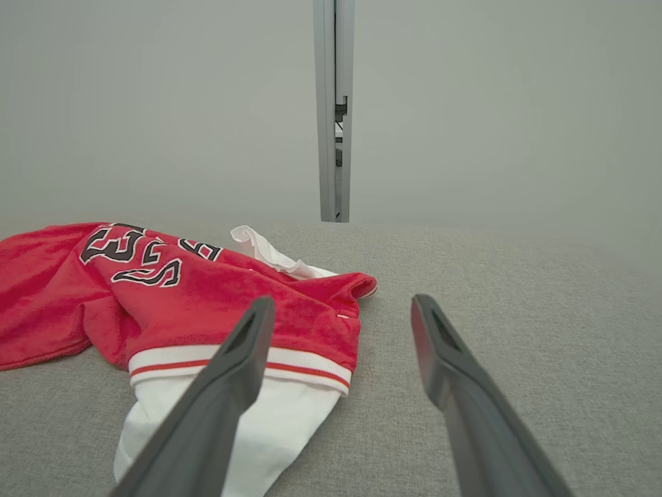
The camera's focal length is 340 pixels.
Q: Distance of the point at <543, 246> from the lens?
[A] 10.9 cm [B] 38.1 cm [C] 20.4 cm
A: [B]
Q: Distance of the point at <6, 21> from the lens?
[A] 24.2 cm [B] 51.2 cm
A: [B]
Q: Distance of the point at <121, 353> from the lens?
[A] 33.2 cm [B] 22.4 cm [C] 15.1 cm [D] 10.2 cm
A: [B]
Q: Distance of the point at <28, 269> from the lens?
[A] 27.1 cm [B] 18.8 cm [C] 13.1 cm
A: [A]
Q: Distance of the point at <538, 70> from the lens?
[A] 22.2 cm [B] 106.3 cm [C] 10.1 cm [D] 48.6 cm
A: [D]
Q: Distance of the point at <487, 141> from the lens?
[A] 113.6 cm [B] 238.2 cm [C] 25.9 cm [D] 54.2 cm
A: [D]
